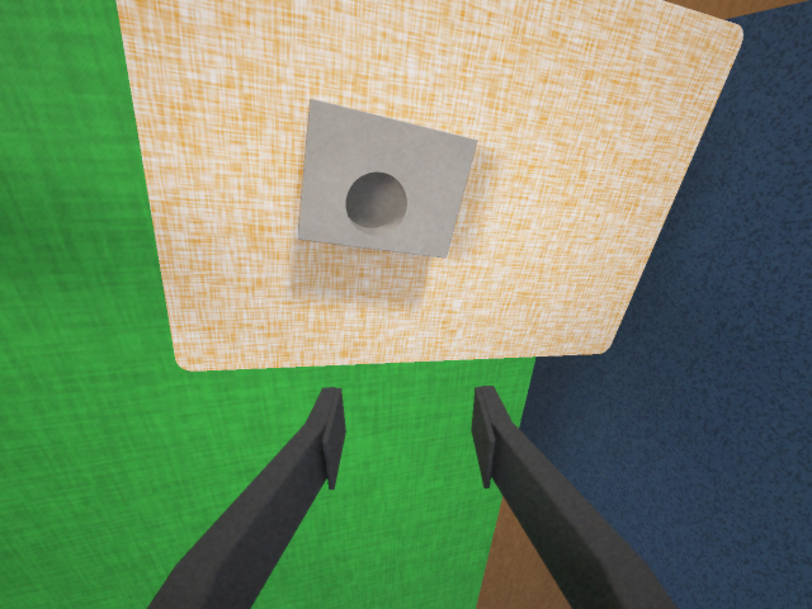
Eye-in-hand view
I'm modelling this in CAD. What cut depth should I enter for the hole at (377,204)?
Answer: 18 mm
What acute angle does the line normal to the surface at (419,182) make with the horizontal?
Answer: 90°
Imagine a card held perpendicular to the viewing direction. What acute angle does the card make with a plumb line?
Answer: 59°
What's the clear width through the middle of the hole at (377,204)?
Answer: 38 mm
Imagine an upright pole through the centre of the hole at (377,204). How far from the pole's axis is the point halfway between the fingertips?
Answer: 58 mm
